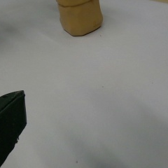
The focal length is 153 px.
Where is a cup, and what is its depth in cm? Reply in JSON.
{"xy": [81, 15], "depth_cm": 26.7}
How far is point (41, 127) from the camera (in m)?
0.174
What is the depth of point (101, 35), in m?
0.287
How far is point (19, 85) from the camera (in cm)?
22.5
